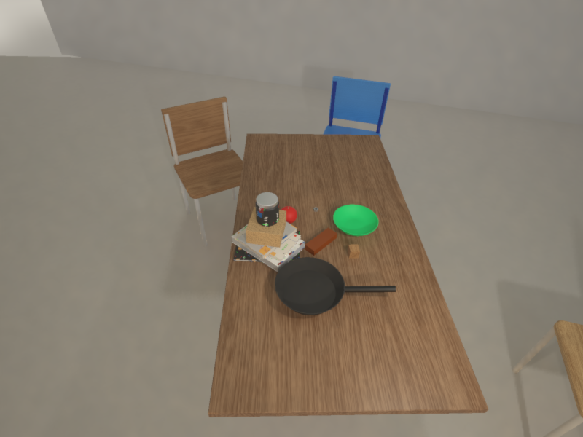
What's the camera's distance to the spot at (300, 295)?
A. 124 cm
B. 29 cm
C. 47 cm
D. 76 cm
Answer:
A
What's the camera's distance to the cube located at (353, 251)?
A. 135 cm
B. 436 cm
C. 784 cm
D. 243 cm
Answer:
A
What's the camera's distance to the block located at (321, 241)?
A. 241 cm
B. 140 cm
C. 415 cm
D. 716 cm
Answer:
B
What's the camera's distance to the pan located at (315, 286)?
A. 63 cm
B. 16 cm
C. 31 cm
D. 127 cm
Answer:
D
